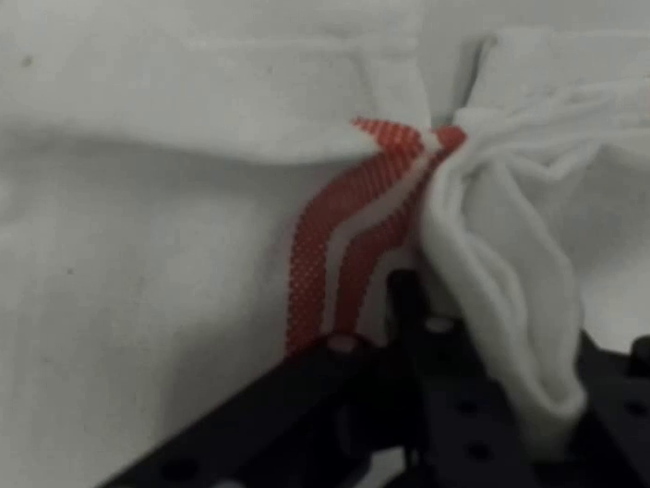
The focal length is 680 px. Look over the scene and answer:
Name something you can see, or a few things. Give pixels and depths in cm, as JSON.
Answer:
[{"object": "white towel", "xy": [107, 260], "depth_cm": 16.7}]

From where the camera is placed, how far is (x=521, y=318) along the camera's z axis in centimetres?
13.0

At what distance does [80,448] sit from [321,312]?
69 mm

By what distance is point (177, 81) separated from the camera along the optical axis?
0.161m

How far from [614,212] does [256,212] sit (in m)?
0.094

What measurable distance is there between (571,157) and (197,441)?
0.117 meters

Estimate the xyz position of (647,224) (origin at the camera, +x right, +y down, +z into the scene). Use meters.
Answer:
(0.087, -0.005, 0.182)

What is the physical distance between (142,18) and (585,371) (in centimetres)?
12.6

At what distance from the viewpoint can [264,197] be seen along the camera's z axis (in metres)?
0.166

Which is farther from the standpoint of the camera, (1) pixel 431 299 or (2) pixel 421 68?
(2) pixel 421 68

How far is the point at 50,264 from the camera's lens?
166mm

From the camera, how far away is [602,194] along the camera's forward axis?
17.5 cm

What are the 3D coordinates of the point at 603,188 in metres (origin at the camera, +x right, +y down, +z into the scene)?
(0.072, -0.014, 0.174)

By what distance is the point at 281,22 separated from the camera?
16.6 cm

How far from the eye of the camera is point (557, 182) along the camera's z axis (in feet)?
0.541

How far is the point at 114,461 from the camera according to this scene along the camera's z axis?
174 mm
